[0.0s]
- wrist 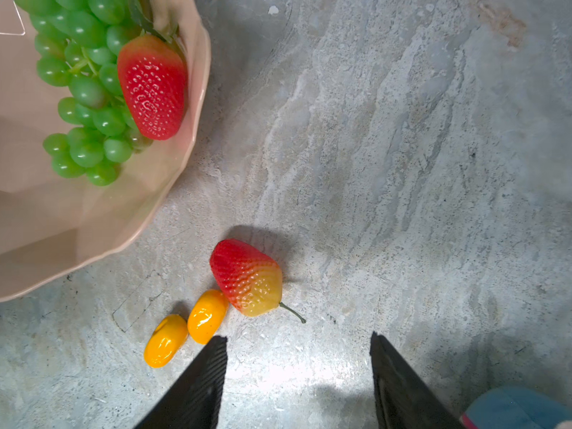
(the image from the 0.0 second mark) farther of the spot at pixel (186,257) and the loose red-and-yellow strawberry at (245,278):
The spot at pixel (186,257).
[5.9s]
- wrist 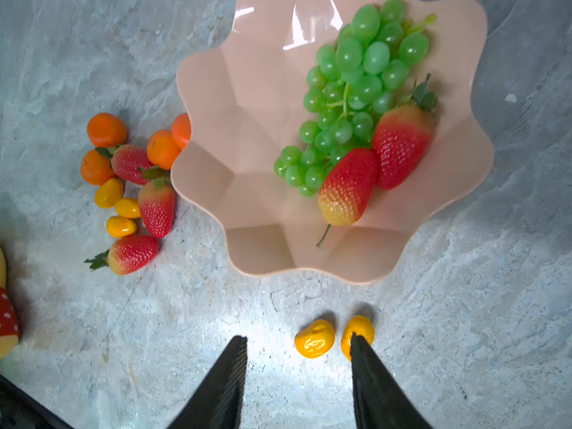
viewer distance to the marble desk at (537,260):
18.5 cm.
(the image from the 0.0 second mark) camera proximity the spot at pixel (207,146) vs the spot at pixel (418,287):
The spot at pixel (418,287).
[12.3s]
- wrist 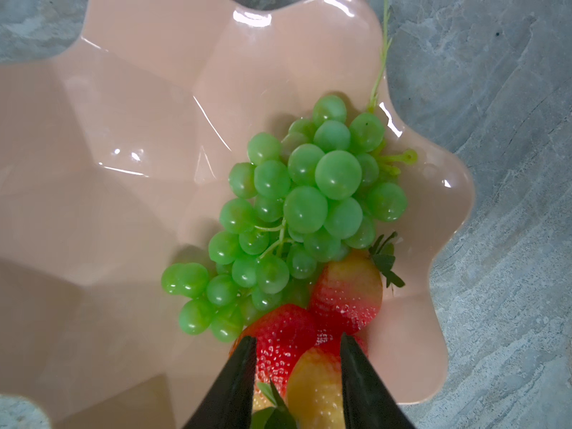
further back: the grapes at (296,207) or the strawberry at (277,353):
The strawberry.
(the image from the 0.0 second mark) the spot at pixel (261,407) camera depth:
18.4 cm.
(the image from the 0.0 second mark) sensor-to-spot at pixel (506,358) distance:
15.7 cm.
